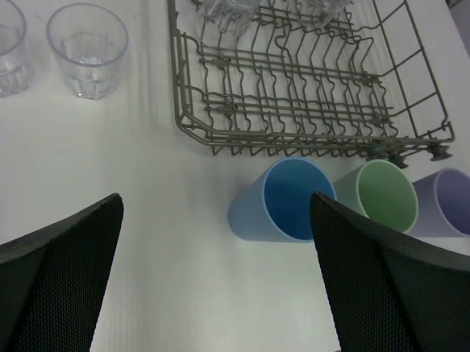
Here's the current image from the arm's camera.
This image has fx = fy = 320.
Prompt: The distance from the gripper fingertips to the blue cup at (279,198) is what? Report lengths in millimeters. Tell me briefly.
Response: I'd put it at 261 mm.

Prompt: For the purple tumbler at (443,191), what's the left/right correction for the gripper? Report lengths in millimeters. Tell me briefly.
Response: 312 mm right or so.

Prompt: 100 mm forward along the gripper axis — would that still leave it short of the purple tumbler at (443,191)? Answer yes or no.
Response: Yes.

